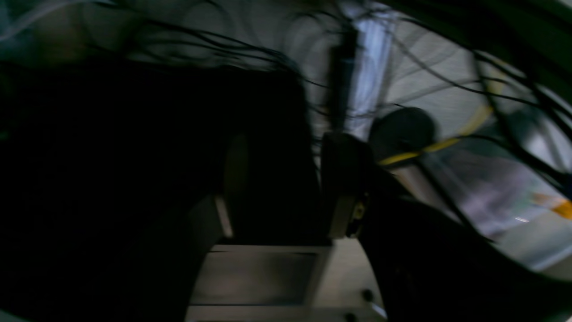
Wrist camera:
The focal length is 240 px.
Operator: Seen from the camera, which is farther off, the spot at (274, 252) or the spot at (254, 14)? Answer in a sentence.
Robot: The spot at (254, 14) is deeper.
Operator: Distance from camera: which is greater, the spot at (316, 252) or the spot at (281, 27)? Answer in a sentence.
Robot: The more distant is the spot at (281, 27).
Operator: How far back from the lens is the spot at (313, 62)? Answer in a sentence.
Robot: It's about 21.9 inches away.
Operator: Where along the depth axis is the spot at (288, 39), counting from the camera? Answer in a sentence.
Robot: The spot at (288, 39) sits about 20.7 inches away.
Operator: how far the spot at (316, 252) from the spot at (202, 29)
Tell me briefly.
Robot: Looks like 19.0 inches.
